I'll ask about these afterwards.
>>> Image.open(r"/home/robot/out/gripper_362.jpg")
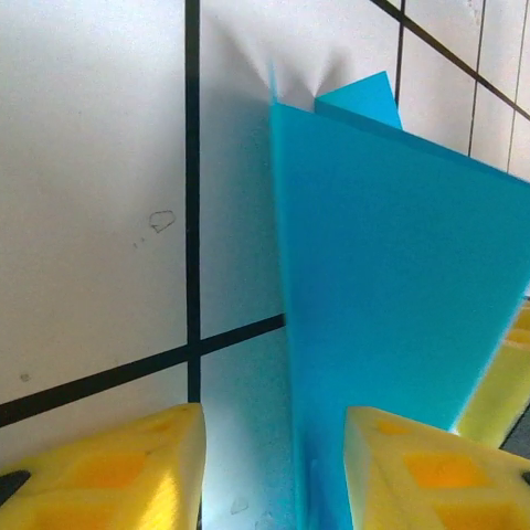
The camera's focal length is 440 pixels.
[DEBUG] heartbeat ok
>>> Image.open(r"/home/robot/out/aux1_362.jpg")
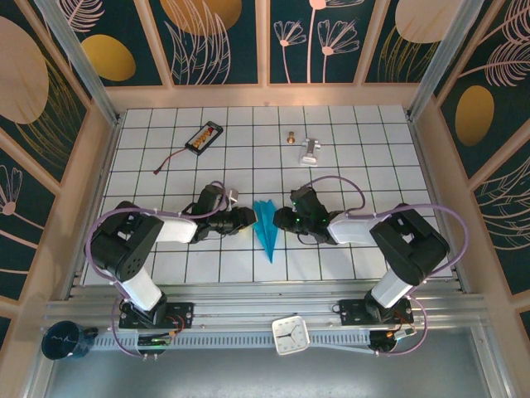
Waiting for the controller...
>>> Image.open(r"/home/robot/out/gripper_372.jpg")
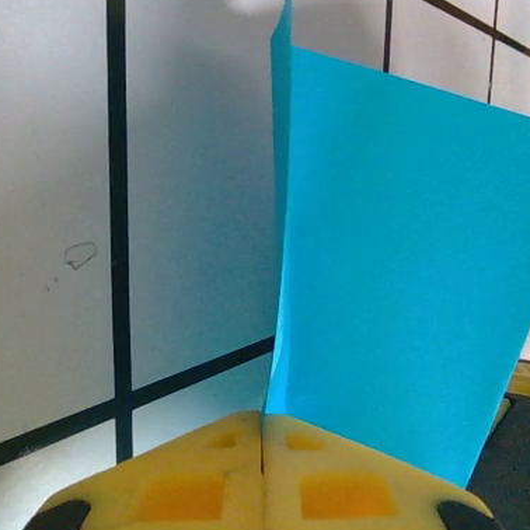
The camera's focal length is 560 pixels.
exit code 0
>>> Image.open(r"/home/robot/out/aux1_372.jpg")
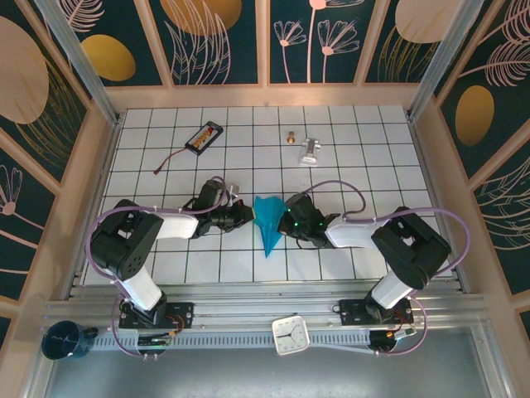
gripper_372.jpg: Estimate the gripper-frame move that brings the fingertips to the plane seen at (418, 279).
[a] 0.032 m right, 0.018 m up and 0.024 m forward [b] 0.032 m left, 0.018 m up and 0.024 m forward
[a] 0.032 m right, 0.018 m up and 0.024 m forward
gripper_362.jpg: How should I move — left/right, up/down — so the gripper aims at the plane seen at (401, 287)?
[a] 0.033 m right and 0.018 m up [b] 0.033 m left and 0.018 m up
[a] 0.033 m right and 0.018 m up
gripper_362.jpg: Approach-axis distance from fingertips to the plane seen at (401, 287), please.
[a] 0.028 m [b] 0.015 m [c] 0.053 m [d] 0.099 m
[a] 0.028 m
